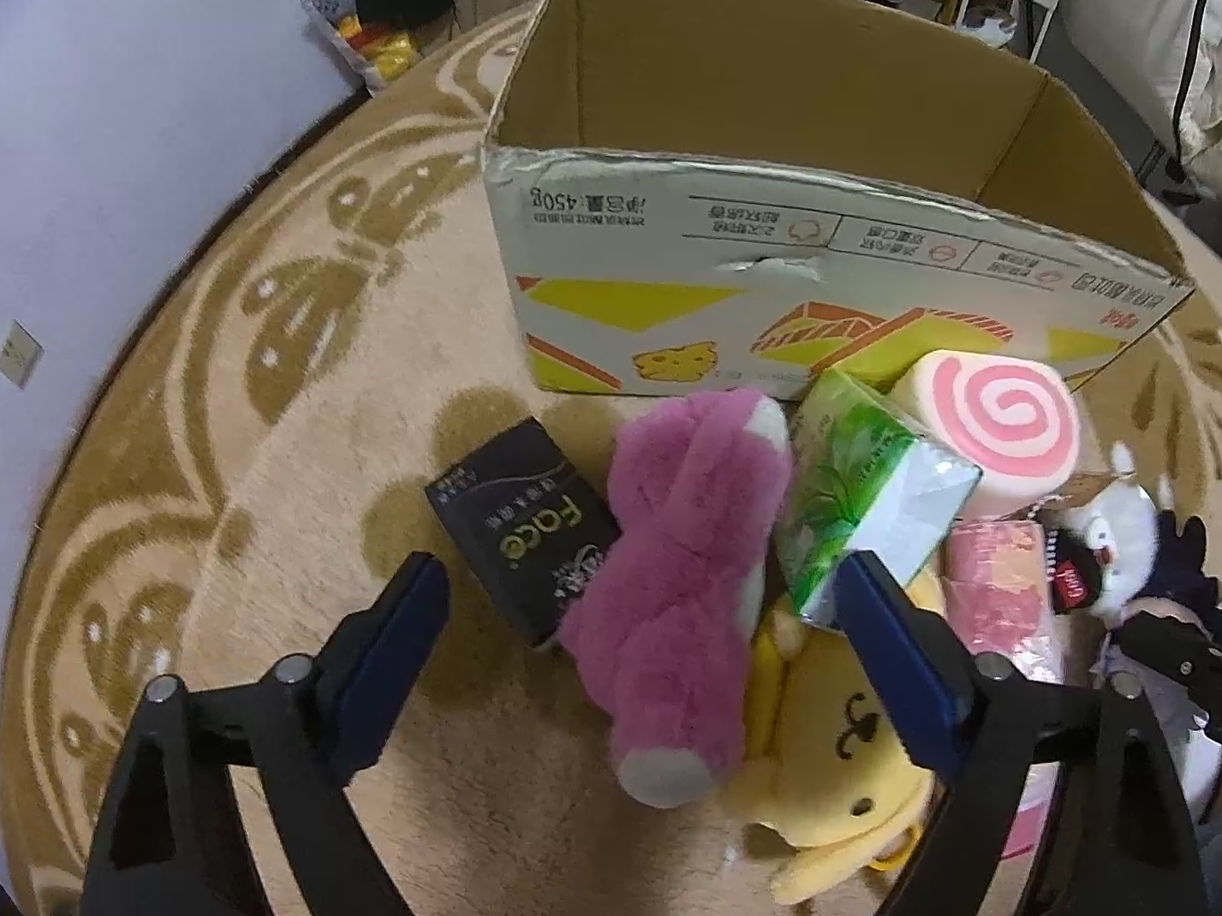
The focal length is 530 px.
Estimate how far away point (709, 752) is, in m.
0.082
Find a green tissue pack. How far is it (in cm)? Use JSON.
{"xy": [863, 495], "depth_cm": 11.3}
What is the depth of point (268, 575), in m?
0.154
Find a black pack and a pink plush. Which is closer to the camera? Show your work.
Black pack: pixel (521, 530), depth ≈ 15.4 cm
Pink plush: pixel (683, 539), depth ≈ 11.8 cm
Compare the depths: 11.8 < 15.4
Closer to the camera: pink plush
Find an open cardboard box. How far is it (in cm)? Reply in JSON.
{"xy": [736, 229], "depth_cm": 11.6}
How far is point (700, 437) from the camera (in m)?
0.127
